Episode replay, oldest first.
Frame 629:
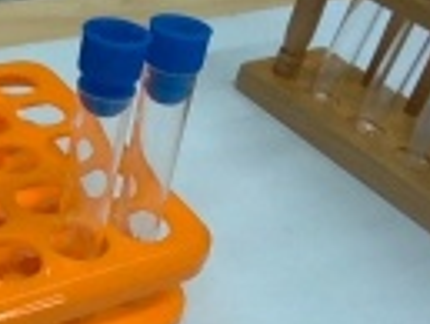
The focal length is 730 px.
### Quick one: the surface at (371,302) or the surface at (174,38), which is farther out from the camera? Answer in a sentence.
In this photo, of the surface at (174,38) and the surface at (371,302), the more distant one is the surface at (371,302).

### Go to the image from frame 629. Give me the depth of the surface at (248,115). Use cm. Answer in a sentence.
From the lens, the surface at (248,115) is about 39.9 centimeters away.

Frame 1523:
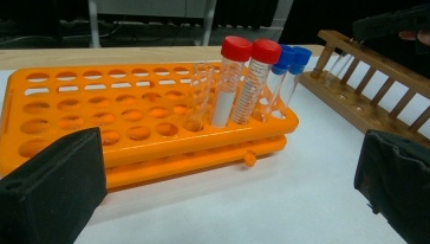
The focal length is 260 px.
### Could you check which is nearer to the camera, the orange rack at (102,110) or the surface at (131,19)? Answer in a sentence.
Out of the orange rack at (102,110) and the surface at (131,19), closest to the camera is the orange rack at (102,110).

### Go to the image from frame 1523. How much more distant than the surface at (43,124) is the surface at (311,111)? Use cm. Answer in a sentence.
The offset in depth of the surface at (311,111) relative to the surface at (43,124) is 18.4 centimeters.

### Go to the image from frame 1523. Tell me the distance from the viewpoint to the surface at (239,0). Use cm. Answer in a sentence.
By my estimate, the surface at (239,0) is 231.2 centimeters from the camera.

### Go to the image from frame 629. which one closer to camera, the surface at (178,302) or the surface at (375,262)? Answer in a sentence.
Of the surface at (178,302) and the surface at (375,262), the shallower in depth is the surface at (178,302).

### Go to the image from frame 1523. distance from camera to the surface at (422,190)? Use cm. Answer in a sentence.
The distance from the camera to the surface at (422,190) is 6.6 centimeters.

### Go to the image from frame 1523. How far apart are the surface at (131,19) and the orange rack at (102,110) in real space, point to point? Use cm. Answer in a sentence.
The segment joining the surface at (131,19) and the orange rack at (102,110) has a length of 208.7 centimeters.

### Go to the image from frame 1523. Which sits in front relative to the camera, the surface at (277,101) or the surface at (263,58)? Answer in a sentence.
Comparing how far the surface at (277,101) and the surface at (263,58) are from the camera, the nearer is the surface at (263,58).

